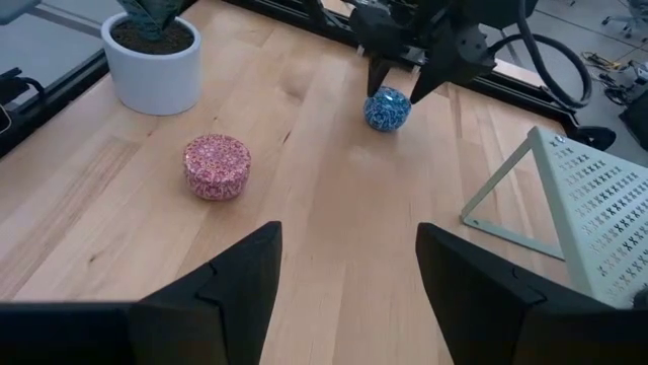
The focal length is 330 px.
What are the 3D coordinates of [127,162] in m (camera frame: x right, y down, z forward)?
(-0.193, -0.017, 0.323)

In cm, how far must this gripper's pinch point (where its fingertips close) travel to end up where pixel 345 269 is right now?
21.5

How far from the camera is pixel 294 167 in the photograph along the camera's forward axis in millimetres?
377

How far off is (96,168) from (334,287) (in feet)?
0.821

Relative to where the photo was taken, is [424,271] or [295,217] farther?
[295,217]

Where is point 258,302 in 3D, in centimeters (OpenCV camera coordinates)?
(-1.5, 3.0, 8.0)

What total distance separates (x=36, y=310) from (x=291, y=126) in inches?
15.51

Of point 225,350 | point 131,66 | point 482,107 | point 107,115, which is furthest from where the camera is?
point 482,107

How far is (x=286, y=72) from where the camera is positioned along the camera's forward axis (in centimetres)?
49.2

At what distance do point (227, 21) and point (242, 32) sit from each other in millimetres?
36

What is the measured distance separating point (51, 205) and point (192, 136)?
0.143m

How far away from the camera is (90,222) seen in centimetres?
27.7

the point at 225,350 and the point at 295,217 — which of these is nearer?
the point at 225,350

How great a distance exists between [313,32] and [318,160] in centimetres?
31.2

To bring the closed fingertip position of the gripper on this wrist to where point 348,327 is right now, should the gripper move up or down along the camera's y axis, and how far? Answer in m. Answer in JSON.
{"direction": "down", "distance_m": 0.107}

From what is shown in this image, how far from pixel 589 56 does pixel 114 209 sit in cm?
459.3

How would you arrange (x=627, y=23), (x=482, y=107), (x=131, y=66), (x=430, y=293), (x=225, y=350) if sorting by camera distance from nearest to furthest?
(x=225, y=350)
(x=430, y=293)
(x=131, y=66)
(x=482, y=107)
(x=627, y=23)

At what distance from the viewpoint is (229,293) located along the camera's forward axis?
63mm

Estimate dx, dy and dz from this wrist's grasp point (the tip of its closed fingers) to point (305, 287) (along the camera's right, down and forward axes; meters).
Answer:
(-0.026, 0.076, 0.182)

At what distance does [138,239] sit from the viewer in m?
0.279

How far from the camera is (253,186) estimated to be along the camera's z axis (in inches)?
13.63

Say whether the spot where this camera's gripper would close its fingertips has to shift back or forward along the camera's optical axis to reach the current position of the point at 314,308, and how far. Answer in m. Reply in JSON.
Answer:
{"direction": "forward", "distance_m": 0.172}

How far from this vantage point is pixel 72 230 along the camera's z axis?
0.269 metres

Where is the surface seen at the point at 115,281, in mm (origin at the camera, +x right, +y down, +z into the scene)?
(-160, 79, 254)

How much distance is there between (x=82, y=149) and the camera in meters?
0.320

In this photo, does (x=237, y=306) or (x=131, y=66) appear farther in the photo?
(x=131, y=66)

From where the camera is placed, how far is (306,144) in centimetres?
40.6
